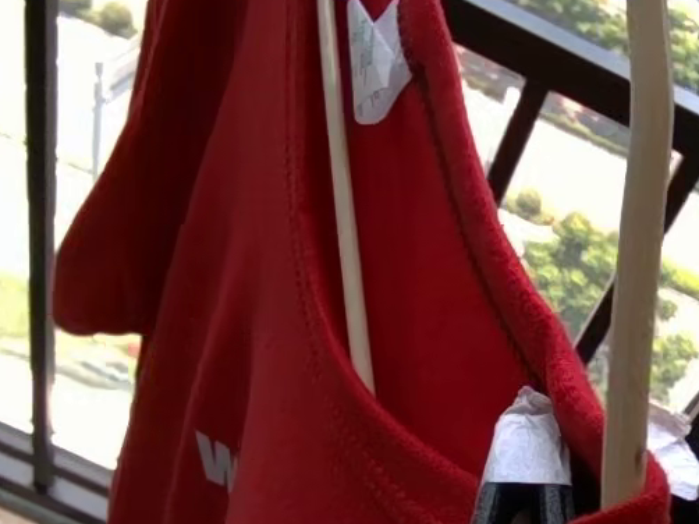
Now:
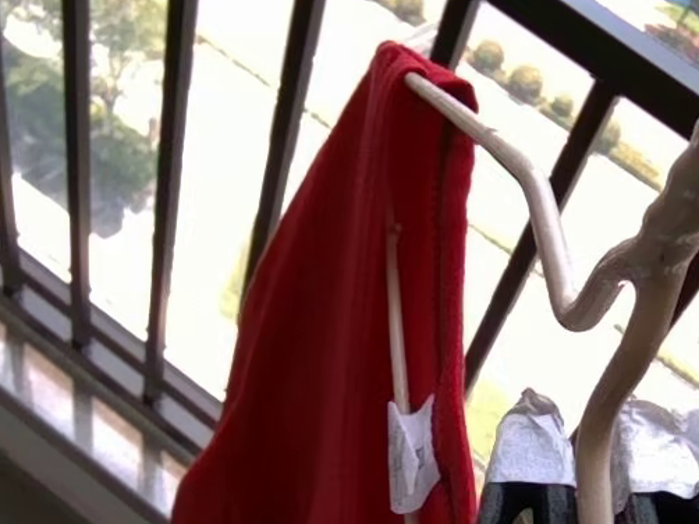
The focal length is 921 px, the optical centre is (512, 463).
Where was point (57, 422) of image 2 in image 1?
out of view
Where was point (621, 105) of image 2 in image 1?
hidden
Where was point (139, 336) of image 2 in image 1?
out of view
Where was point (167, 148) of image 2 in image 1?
out of view
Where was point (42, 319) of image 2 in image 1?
out of view
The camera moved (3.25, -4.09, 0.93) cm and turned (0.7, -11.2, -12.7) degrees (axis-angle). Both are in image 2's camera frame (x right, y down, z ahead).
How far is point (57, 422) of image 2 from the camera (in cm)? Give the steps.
Match in image 1: out of view, so can't triangulate
Depth by eye ≈ 100.2 cm
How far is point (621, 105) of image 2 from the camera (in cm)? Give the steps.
Match in image 1: hidden, so can't triangulate
Depth by eye ≈ 55.8 cm
